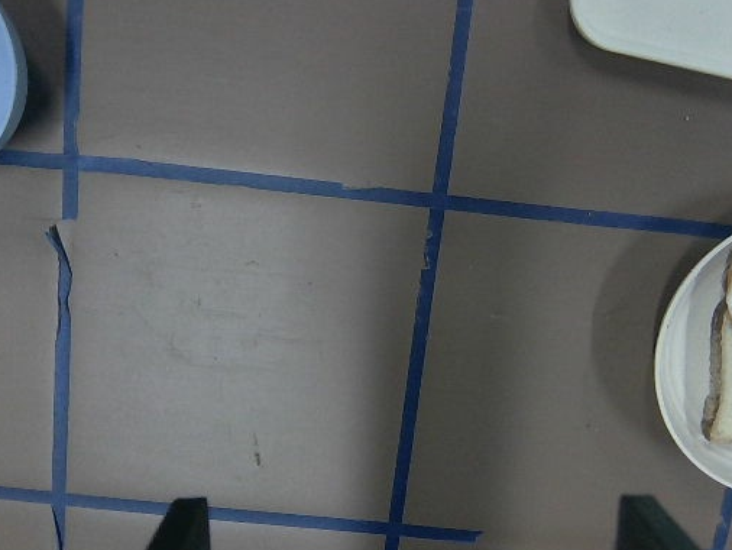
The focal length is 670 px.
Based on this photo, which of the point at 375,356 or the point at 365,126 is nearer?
the point at 365,126

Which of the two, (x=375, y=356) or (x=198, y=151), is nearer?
(x=198, y=151)

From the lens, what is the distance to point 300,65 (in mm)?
424

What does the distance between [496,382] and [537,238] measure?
0.10 metres

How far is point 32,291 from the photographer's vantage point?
1.457ft

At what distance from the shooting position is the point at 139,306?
449 mm

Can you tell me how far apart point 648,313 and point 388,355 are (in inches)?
7.11

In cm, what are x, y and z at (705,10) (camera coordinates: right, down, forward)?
(21.4, -16.7, 42.6)

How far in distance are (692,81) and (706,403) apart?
0.22 metres

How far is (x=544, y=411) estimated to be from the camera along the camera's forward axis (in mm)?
474

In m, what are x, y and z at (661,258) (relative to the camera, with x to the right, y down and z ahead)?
(0.200, -0.011, 0.456)

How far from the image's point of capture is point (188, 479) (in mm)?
473

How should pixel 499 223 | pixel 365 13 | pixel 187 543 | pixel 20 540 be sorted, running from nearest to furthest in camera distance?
pixel 187 543 → pixel 365 13 → pixel 499 223 → pixel 20 540

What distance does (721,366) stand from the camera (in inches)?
17.84

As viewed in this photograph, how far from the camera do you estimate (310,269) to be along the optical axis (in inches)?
17.67

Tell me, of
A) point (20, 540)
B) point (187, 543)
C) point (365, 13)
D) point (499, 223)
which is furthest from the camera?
point (20, 540)

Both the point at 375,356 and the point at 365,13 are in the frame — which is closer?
the point at 365,13

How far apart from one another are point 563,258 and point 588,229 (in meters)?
0.03

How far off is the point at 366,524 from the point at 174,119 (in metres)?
0.31

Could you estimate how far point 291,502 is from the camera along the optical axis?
0.48 metres

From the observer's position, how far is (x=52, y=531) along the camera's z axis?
477mm

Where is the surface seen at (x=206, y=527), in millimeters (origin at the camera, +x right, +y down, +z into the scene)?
(-34, 54, 143)

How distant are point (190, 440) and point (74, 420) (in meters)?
0.08
